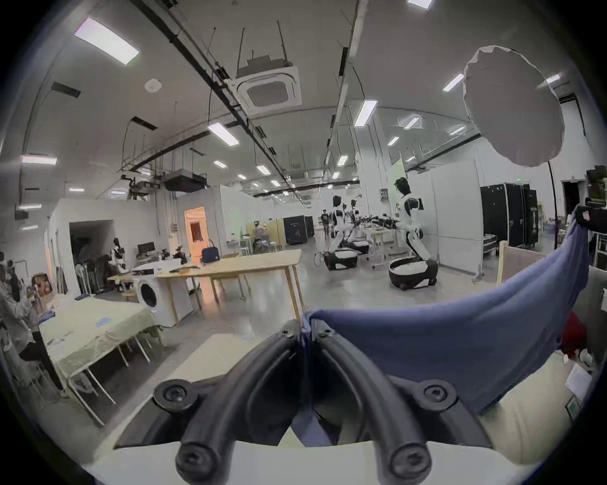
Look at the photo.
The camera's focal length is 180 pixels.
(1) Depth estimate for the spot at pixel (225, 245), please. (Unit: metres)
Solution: 6.50 meters
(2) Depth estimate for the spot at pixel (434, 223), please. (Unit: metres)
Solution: 2.73 meters
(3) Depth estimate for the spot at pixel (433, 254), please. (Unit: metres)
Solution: 2.85 meters
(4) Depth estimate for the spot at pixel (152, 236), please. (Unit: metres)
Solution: 5.56 meters
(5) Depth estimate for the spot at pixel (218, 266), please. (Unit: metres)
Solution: 1.91 meters
